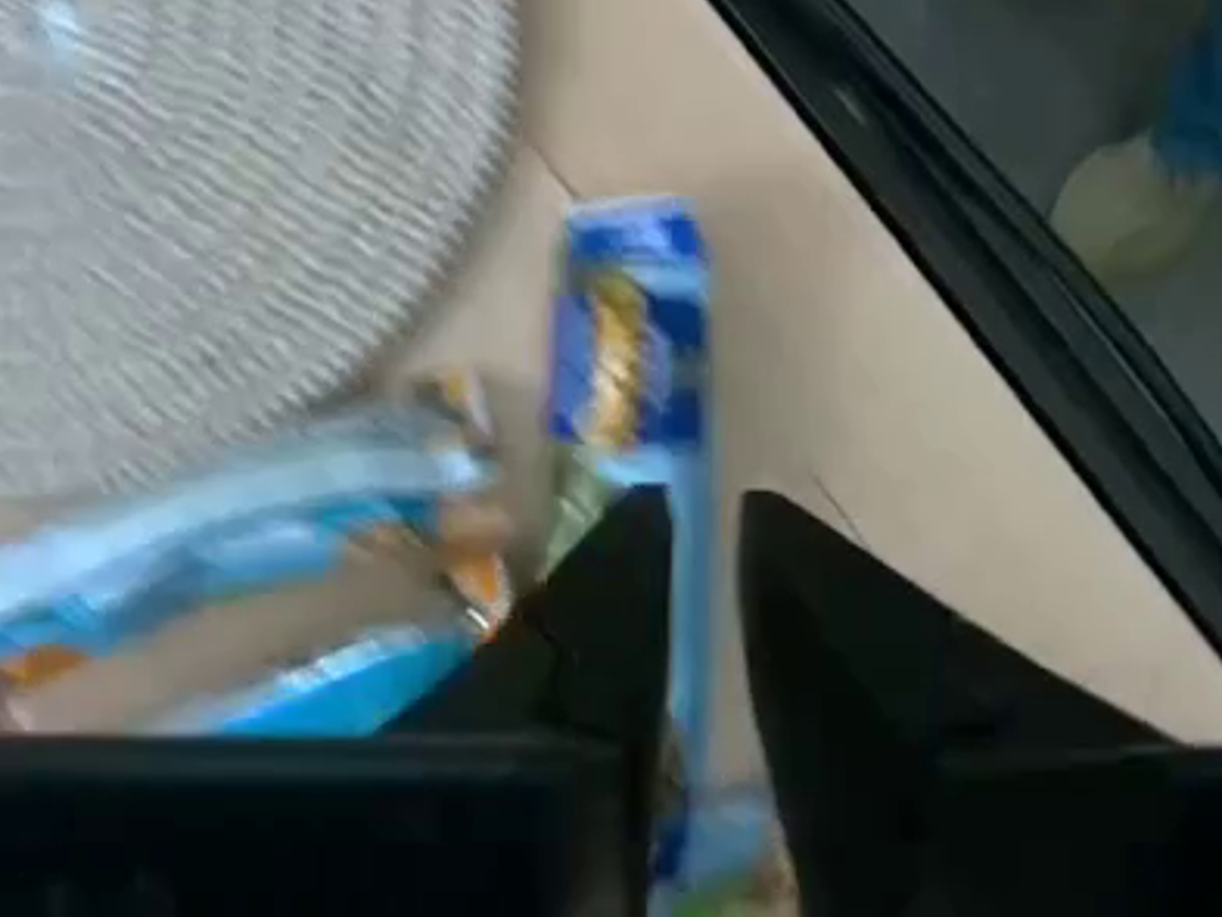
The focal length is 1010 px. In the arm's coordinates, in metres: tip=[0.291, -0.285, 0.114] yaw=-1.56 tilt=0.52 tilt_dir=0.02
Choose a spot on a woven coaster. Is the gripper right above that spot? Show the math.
Woven coaster: pixel (73, 48)
Spot straight below the gripper: (680, 542)
Error right in the picture ≈ -0.143 m
Error up in the picture ≈ 0.115 m
Picture right, in the arm's axes = (cos(yaw), sin(yaw)) = (cos(-1.56), sin(-1.56)) = (0.011, -1.000)
Picture up, in the arm's axes = (-sin(yaw), cos(yaw)) = (1.000, 0.011)
Move = error right * picture right + error up * picture up = -0.143 * (0.011, -1.000) + 0.115 * (1.000, 0.011) = (0.113, 0.144) m
Target = tip + move = (0.291, -0.285) + (0.113, 0.144) = (0.404, -0.141) m
Length of the move = sqrt(0.113^2 + 0.144^2) = 0.183 m
Lined up (within 0.02 m)? 0.183 >= 0.02, so no
